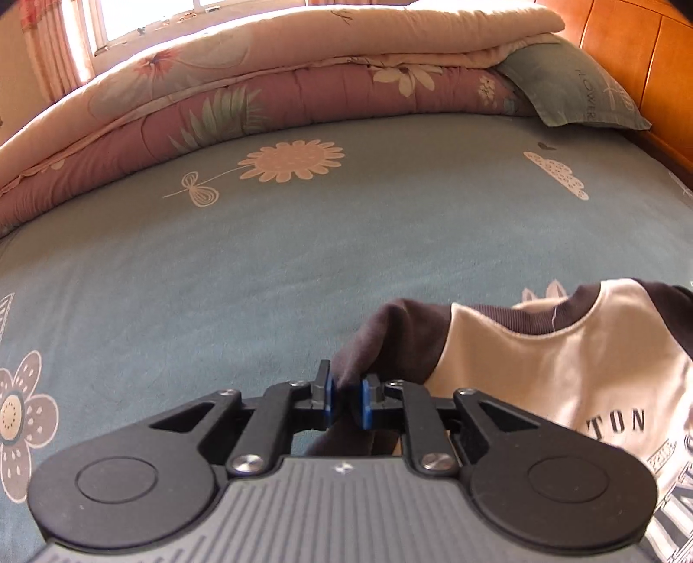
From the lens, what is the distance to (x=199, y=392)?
19.7 centimetres

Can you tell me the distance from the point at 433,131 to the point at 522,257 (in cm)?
31.0

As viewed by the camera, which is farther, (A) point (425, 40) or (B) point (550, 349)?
(A) point (425, 40)

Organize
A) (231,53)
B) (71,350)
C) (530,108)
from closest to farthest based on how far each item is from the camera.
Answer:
(71,350) < (231,53) < (530,108)

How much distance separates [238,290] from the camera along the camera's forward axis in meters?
0.258

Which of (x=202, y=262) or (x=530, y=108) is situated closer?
(x=202, y=262)

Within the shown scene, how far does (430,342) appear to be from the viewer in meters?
0.163

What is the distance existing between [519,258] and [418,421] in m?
0.244

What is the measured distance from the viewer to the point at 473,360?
0.554ft

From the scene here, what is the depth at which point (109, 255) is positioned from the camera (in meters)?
0.308

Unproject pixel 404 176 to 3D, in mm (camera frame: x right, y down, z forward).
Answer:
(75, -141, 368)

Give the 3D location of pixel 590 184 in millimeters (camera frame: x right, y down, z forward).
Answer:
(375, -164, 360)

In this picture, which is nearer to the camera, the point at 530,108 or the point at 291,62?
the point at 291,62

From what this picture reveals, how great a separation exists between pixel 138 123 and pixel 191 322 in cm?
43.9

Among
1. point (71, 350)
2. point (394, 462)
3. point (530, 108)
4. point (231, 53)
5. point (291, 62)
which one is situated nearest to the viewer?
point (394, 462)

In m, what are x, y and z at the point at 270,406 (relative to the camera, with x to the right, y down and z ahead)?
(-0.021, 0.033, 0.088)

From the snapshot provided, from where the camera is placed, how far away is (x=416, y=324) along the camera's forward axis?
0.538 ft

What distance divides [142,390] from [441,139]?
0.500m

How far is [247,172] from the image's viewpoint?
40.0 centimetres

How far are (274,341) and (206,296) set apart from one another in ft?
0.265

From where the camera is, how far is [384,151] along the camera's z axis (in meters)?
0.419

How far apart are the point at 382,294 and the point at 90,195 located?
55.8 cm

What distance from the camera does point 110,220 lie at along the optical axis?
36.2 centimetres
